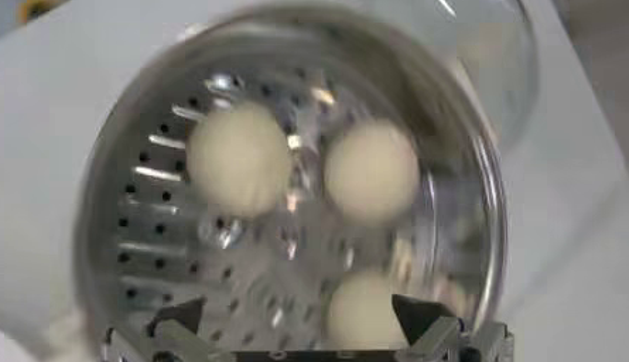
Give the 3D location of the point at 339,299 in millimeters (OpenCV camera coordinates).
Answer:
(19, 89, 352)

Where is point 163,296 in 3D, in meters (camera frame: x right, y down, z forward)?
(-0.107, 0.081, 0.318)

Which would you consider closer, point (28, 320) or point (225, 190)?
point (225, 190)

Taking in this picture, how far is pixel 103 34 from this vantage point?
45.0 centimetres

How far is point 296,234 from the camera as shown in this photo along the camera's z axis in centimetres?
36.2

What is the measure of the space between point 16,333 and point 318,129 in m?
0.327

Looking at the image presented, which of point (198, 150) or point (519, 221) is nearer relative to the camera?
point (198, 150)

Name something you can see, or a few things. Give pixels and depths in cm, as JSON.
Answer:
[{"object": "pot", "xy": [151, 250], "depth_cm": 31.4}]

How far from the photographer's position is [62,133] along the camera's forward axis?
0.426 metres

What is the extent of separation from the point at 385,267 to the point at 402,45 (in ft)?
0.580

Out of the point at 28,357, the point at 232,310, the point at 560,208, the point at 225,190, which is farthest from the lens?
the point at 560,208

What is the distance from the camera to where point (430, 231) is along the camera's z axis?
39.9cm

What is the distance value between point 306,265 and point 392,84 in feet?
0.512

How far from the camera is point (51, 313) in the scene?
409 millimetres

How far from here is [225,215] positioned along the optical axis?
1.103 ft

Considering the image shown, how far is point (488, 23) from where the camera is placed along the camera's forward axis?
2.118ft

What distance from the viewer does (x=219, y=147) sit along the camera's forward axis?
11.90 inches

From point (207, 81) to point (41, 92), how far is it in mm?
201
